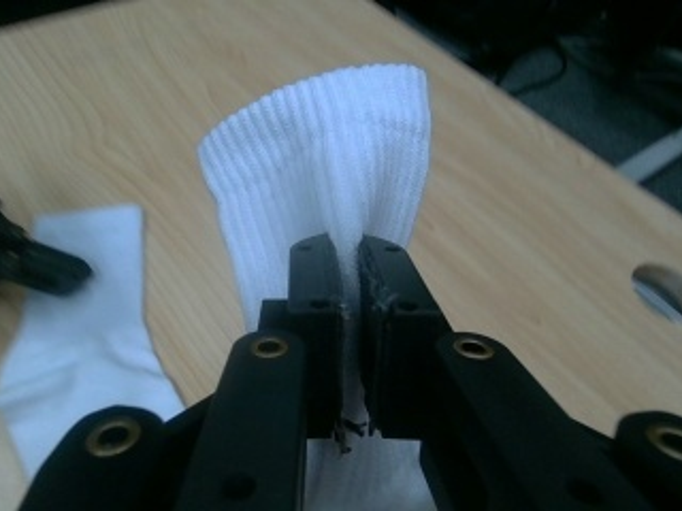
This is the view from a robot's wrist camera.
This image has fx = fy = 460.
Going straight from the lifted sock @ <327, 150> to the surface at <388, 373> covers 5.6cm.
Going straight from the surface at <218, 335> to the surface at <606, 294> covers 27.8cm.
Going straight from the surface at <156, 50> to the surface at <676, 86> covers 198.4cm.
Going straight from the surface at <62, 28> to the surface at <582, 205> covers 51.2cm.
